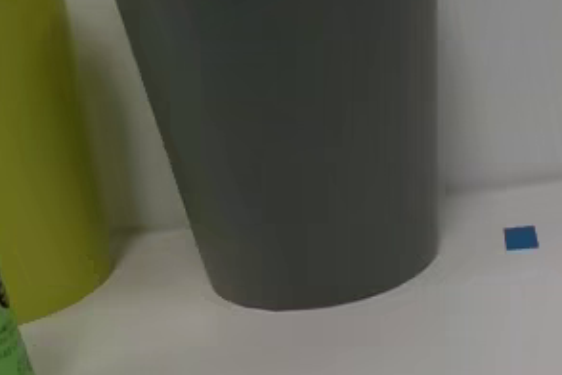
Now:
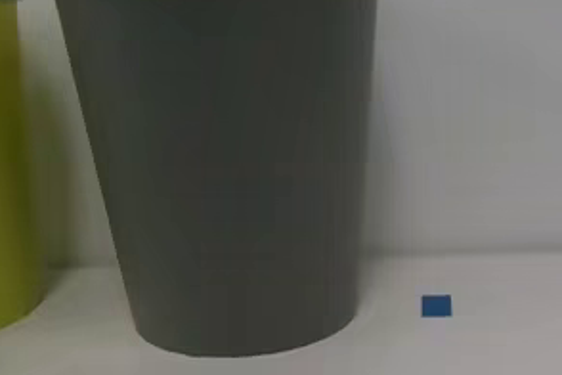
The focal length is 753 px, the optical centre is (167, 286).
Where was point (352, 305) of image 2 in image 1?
[432, 245]
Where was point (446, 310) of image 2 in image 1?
[530, 242]
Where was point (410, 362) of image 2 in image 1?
[501, 298]
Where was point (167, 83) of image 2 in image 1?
[227, 36]
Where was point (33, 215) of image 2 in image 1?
[99, 184]
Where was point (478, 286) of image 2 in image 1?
out of view
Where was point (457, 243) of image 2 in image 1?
[538, 171]
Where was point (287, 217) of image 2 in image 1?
[361, 161]
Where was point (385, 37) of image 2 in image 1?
out of view
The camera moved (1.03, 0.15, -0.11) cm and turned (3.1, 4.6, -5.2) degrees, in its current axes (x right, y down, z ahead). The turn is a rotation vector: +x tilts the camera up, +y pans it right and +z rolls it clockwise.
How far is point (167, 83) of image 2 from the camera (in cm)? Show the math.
In image 1: (227, 36)
Lens distortion: small
Corrected for the turn = (227, 36) rotated by (-3.1, -4.6, 5.2) degrees = (186, 85)
Disparity in x = 186 - 167 = 19 px
Pixels from centre = 186 - 167 = 19 px
Depth = (focal length · move right - pixels from centre · move ahead) / disparity = (753 · 1.03 - 19 · (-0.11)) / 19 = (775.59 - (-2.09)) / 19 = 777.68 / 19 = 40.9 cm
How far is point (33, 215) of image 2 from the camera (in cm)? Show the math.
In image 1: (99, 184)
Lens distortion: small
Corrected for the turn = (99, 184) rotated by (-3.1, -4.6, 5.2) degrees = (46, 216)
Disparity in x = 46 - 33 = 13 px
Pixels from centre = 46 - 167 = -121 px
Depth = (focal length · move right - pixels from centre · move ahead) / disparity = (753 · 1.03 - (-121) · (-0.11)) / 13 = (775.59 - 13.31) / 13 = 762.28 / 13 = 58.6 cm
